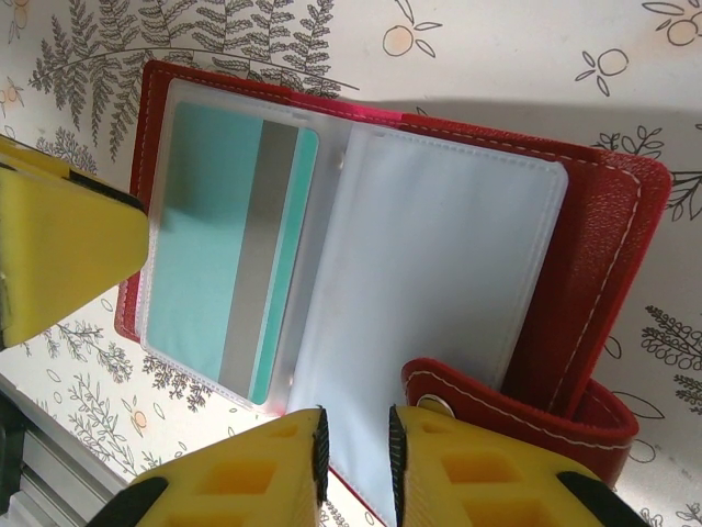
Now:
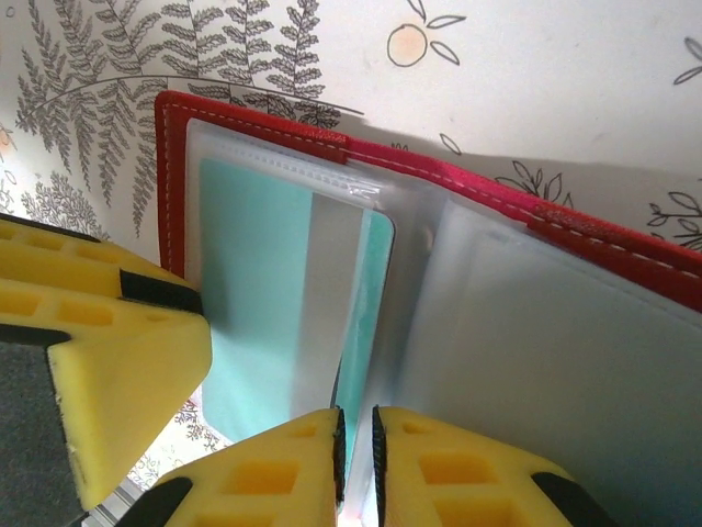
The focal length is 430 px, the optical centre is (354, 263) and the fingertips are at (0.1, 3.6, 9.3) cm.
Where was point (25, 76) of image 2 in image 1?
[50, 40]
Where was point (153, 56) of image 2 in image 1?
[183, 32]
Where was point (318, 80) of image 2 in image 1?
[326, 62]
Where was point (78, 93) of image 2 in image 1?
[103, 59]
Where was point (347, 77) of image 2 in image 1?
[349, 61]
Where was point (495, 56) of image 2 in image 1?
[459, 53]
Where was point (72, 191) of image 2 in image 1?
[77, 146]
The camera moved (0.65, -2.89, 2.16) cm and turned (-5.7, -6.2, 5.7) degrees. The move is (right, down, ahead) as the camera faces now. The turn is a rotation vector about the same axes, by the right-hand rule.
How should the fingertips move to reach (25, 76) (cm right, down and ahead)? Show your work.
Match in image 1: (50, 40)
Lens distortion: small
Without the rotation = (50, 40) rotated by (5.7, 6.2, -5.7) degrees = (80, 31)
Disparity in x = 80 − 25 = 55 px
Pixels from centre = 80 − 354 = -274 px
Depth = (focal length × move right − pixels from centre × move ahead) / disparity = (430 × 0.65 − (-274) × 2.16) / 55 = (279.5 − (-591.84)) / 55 = 871.34 / 55 = 15.8 cm
Right of the camera ≈ -12.2 cm
Down from the camera ≈ -7.0 cm
Offset = (right, down, depth) − fingertips = (-12.2, -7.0, 15.8) − (0.1, 3.6, 9.3) = (-12.3, -10.6, 6.5) cm
Would closing now pinch that exact spot? no
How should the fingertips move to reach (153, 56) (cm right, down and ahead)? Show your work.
Match in image 1: (183, 32)
Lens distortion: small
Without the rotation = (183, 32) rotated by (5.7, 6.2, -5.7) degrees = (202, 1)
Disparity in y = 1 − 56 = -55 px
Pixels from centre = 1 − 263 = -262 px
Depth = (focal length × move down − pixels from centre × move ahead) / disparity = (430 × (-2.89) − (-262) × 2.16) / (-55) = (-1242.7 − (-565.92)) / (-55) = -676.78 / (-55) = 12.3 cm
Right of the camera = (x − centre x) × depth / focal length = (153 − 354) × 12.3 / 430 = -5.7 cm
Down from the camera = (y − centre y) × depth / focal length = (56 − 263) × 12.3 / 430 = -5.9 cm
Offset = (right, down, depth) − fingertips = (-5.7, -5.9, 12.3) − (0.1, 3.6, 9.3) = (-5.8, -9.5, 3.0) cm
Would closing now pinch that exact spot? no
